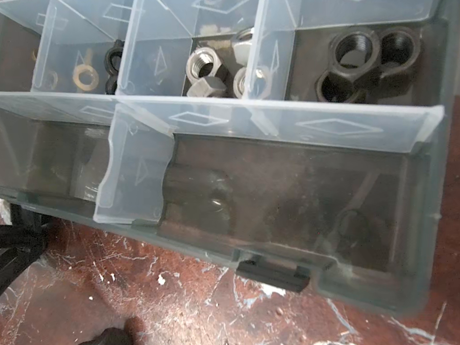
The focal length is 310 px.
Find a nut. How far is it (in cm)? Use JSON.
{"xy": [209, 86], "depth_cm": 17.8}
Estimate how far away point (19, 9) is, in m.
0.222
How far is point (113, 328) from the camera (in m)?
0.203
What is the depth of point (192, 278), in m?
0.197
